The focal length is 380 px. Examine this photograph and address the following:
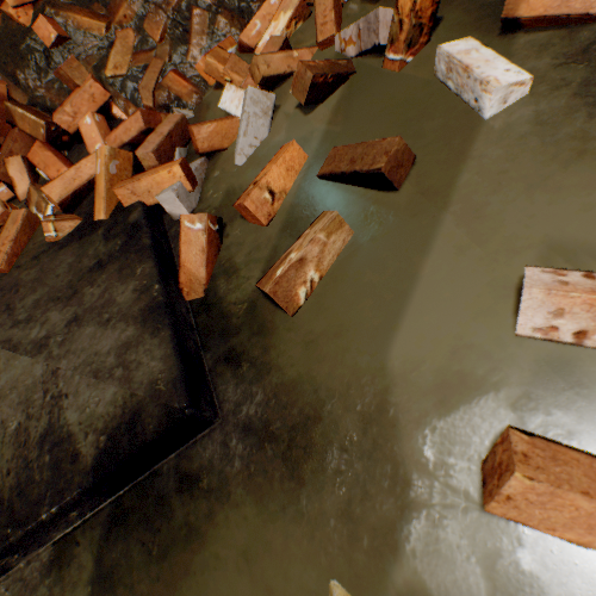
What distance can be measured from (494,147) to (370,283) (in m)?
0.51

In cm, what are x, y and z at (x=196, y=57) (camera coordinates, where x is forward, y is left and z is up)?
(208, 55, 132)

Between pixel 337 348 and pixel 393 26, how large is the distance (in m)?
1.17

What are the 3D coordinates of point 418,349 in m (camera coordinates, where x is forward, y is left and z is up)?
(0.89, -0.29, -0.12)

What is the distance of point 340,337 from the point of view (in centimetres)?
101

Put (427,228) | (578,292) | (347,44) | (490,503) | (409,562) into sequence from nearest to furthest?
(490,503), (578,292), (409,562), (427,228), (347,44)

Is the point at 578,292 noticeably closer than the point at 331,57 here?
Yes

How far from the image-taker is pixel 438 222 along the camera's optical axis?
1.01m

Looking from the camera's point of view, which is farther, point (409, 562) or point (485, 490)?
point (409, 562)

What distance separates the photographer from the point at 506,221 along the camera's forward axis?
914 millimetres

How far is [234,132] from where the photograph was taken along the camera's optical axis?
1.68 metres

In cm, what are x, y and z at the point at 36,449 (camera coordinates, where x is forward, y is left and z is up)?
(122, 80, -46)

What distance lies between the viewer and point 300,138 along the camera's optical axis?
147cm

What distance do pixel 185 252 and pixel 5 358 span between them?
30.7 inches

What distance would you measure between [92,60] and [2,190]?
84 cm

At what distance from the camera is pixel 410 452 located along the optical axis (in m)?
0.81

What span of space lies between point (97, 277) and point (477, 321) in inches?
52.9

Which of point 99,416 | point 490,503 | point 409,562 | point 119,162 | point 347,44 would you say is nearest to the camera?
point 490,503

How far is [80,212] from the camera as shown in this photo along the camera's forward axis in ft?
5.97

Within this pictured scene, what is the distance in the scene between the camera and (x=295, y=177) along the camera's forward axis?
4.52 ft

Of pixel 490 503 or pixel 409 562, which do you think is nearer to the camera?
pixel 490 503

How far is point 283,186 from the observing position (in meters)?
1.36

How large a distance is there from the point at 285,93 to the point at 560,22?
1024 millimetres
